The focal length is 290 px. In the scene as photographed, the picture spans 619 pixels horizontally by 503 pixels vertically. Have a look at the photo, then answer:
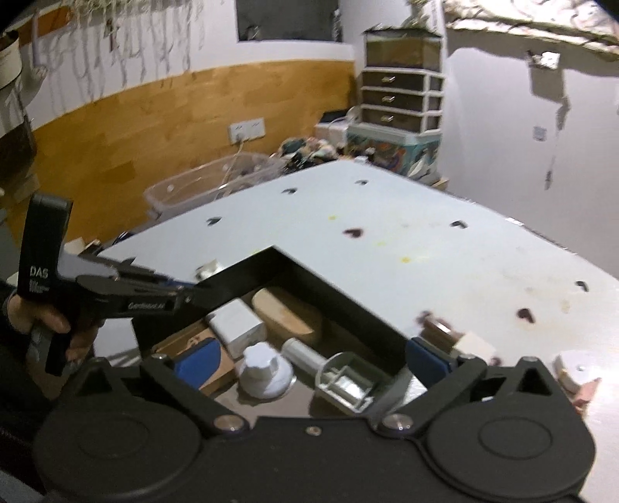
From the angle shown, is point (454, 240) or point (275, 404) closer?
point (275, 404)

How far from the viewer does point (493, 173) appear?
106.0cm

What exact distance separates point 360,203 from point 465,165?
0.929 m

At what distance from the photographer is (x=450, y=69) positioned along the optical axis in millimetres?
963

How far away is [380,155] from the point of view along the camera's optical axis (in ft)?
3.789

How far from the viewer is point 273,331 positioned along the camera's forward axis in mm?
303

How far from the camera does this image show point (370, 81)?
1.085 m

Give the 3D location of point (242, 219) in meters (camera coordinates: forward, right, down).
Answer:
(0.526, -0.137, -0.093)

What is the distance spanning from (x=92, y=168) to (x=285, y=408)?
111.1 cm

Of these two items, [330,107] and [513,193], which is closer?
[513,193]

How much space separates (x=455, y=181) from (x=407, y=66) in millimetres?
591

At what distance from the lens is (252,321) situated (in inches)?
11.24

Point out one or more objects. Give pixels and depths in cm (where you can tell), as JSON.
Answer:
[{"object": "white knob", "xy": [265, 370], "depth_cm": 23.3}, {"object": "brown carved tile", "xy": [194, 343]}, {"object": "white adapter", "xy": [236, 323], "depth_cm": 28.3}]

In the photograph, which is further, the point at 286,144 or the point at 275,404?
the point at 286,144

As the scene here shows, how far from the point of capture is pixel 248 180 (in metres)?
0.725

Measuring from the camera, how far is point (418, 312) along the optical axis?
1.058ft

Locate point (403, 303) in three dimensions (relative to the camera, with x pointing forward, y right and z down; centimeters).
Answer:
(33.6, 10.6, 4.2)

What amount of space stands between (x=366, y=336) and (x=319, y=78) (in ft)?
4.704
